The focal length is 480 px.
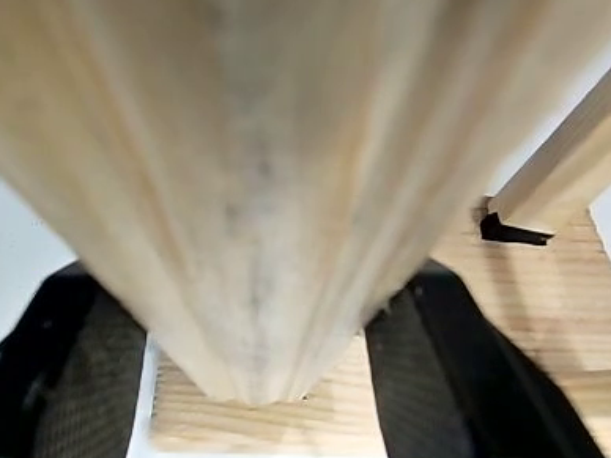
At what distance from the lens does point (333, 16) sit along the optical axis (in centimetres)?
3.9

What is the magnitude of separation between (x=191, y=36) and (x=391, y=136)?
22 millimetres

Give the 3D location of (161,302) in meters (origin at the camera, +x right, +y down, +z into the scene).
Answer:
(-0.021, 0.011, 0.069)

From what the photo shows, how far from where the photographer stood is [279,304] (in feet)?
0.221

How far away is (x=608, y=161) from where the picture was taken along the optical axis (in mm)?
219

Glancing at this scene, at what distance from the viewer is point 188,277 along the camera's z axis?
0.203 feet

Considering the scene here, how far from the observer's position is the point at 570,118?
0.742 feet

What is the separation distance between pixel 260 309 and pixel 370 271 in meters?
0.017

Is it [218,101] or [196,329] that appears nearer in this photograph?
[218,101]

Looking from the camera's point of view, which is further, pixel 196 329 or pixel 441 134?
pixel 196 329

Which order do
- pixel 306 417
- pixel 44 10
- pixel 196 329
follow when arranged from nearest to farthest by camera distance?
pixel 44 10 < pixel 196 329 < pixel 306 417

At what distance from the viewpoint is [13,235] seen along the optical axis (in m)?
0.256

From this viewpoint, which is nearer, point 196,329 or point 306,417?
point 196,329

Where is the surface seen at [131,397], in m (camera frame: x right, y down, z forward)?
(-0.030, 0.029, 0.081)

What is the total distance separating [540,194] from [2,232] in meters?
0.285

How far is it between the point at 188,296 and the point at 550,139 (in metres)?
0.227

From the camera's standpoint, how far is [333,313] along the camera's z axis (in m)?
0.075

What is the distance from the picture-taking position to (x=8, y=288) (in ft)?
0.794

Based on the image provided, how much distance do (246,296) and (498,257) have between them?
0.223m

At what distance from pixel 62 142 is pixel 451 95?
0.129 ft

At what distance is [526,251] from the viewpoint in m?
0.263

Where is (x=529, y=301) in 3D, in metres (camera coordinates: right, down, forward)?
(0.112, 0.036, 0.249)

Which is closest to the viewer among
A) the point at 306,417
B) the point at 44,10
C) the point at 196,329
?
the point at 44,10
